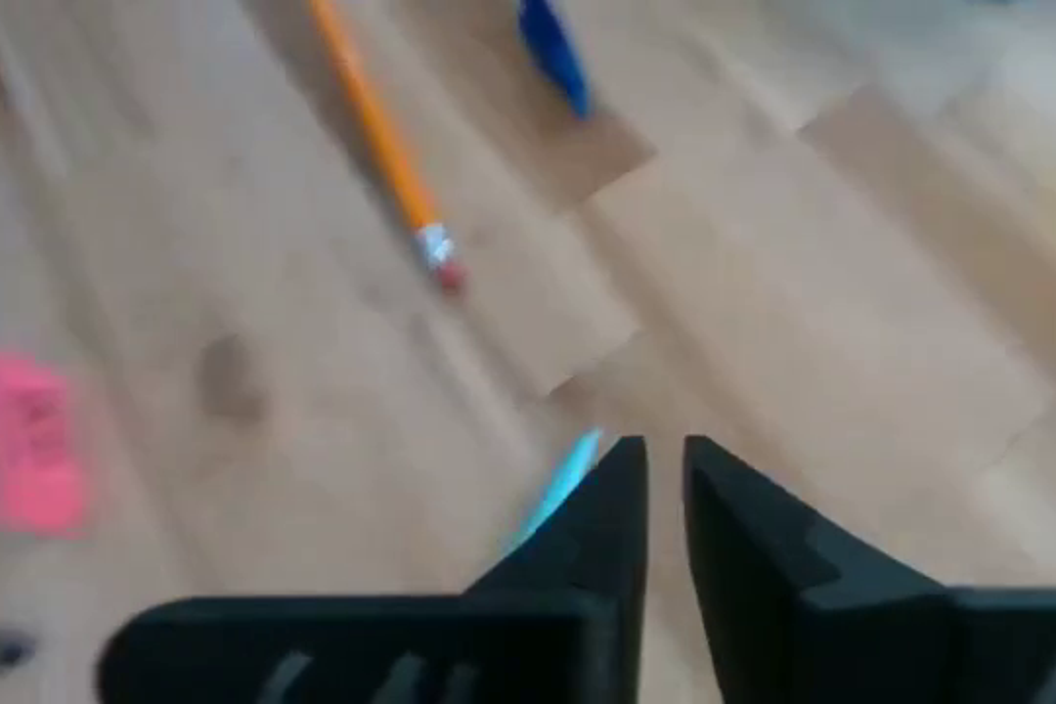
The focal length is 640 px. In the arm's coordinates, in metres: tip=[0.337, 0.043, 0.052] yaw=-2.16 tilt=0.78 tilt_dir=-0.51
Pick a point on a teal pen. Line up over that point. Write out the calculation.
Teal pen: pixel (587, 440)
Spot straight below the gripper: (668, 523)
Error right in the image ~ -0.022 m
Error up in the image ~ 0.022 m
Image right, in the arm's axes = (cos(yaw), sin(yaw)) = (cos(-2.16), sin(-2.16)) = (-0.556, -0.831)
Image up, in the arm's axes = (-sin(yaw), cos(yaw)) = (0.831, -0.556)
Move = error right * image right + error up * image up = -0.022 * (-0.556, -0.831) + 0.022 * (0.831, -0.556) = (0.031, 0.006) m
Goal = tip + move = (0.337, 0.043) + (0.031, 0.006) = (0.368, 0.049) m
Distance to move = sqrt(0.031**2 + 0.006**2) = 0.032 m
Lined up before the move (within 0.02 m)? 0.032 >= 0.02, so no
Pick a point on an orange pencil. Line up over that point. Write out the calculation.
Orange pencil: pixel (384, 137)
Spot straight below the gripper: (668, 523)
Error right in the image ~ -0.093 m
Error up in the image ~ 0.128 m
Image right, in the arm's axes = (cos(yaw), sin(yaw)) = (cos(-2.16), sin(-2.16)) = (-0.556, -0.831)
Image up, in the arm's axes = (-sin(yaw), cos(yaw)) = (0.831, -0.556)
Move = error right * image right + error up * image up = -0.093 * (-0.556, -0.831) + 0.128 * (0.831, -0.556) = (0.158, 0.006) m
Goal = tip + move = (0.337, 0.043) + (0.158, 0.006) = (0.495, 0.049) m
Distance to move = sqrt(0.158**2 + 0.006**2) = 0.158 m
Lined up before the move (within 0.02 m)? 0.158 >= 0.02, so no
